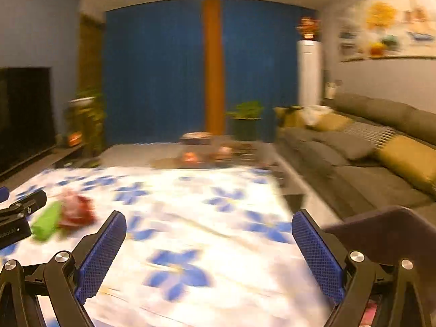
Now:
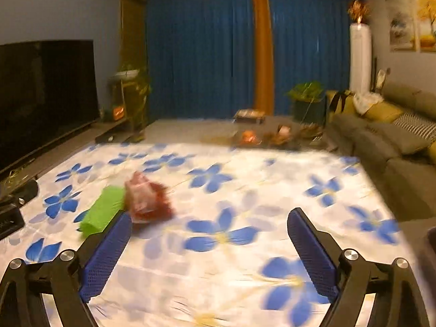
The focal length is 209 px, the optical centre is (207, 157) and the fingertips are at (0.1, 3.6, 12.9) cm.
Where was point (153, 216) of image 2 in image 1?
[82, 222]
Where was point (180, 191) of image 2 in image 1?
[106, 204]
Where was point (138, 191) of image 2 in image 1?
[66, 201]
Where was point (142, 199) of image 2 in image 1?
[69, 207]
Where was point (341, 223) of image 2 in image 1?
[231, 225]
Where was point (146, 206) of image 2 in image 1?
[72, 213]
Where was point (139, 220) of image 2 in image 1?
[70, 224]
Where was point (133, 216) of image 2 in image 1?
[65, 221]
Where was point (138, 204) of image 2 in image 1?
[66, 211]
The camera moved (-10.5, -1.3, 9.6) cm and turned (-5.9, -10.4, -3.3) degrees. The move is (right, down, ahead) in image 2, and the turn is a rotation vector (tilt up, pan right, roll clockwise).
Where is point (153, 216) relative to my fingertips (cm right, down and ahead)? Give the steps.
Match in image 1: (82, 222)
Lens distortion: too large to triangulate
Depth by eye ≈ 29.4 cm
Right of the camera ≈ -8.0 cm
Down from the camera ≈ 8.8 cm
Offset = (right, down, depth) - fingertips = (-8.0, 8.8, 29.4) - (0.1, 3.6, 12.9) = (-8.1, 5.2, 16.5) cm
Between the fingers? no
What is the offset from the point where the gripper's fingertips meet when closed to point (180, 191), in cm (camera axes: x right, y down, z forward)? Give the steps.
Match in image 1: (106, 204)
Lens distortion: too large to triangulate
Depth by eye ≈ 37.4 cm
Right of the camera ≈ -5.0 cm
Down from the camera ≈ 6.2 cm
Offset = (right, down, depth) - fingertips = (-5.0, 6.2, 37.4) - (0.1, 3.6, 12.9) = (-5.1, 2.6, 24.5) cm
Between the fingers? no
